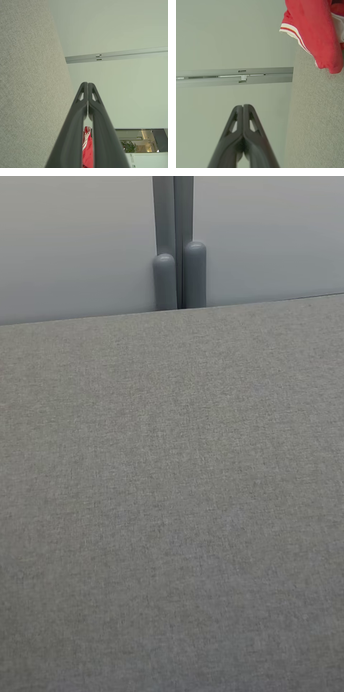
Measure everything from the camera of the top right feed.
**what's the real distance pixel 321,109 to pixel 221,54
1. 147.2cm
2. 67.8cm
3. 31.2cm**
3

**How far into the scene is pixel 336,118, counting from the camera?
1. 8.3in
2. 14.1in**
1

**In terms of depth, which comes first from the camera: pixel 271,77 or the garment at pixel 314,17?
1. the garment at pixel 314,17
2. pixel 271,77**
1

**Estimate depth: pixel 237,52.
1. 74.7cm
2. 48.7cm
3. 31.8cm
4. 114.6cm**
2

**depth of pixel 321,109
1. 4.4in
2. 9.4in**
2

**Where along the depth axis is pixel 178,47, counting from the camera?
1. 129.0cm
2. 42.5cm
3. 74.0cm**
2

